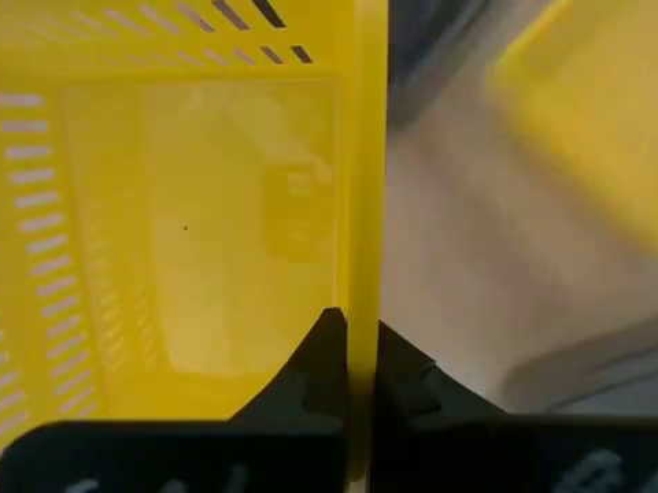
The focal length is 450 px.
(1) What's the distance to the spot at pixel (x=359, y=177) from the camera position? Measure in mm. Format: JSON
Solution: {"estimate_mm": 71}
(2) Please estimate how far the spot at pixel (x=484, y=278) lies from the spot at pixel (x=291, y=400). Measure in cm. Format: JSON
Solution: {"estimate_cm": 17.2}
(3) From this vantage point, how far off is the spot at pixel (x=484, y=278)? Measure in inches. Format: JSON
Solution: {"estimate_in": 8.5}
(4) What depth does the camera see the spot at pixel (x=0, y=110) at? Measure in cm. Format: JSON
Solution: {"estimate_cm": 16.7}
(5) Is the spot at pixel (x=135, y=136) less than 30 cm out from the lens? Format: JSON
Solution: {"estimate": true}
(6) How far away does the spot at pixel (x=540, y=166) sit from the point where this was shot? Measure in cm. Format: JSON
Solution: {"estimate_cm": 21.3}
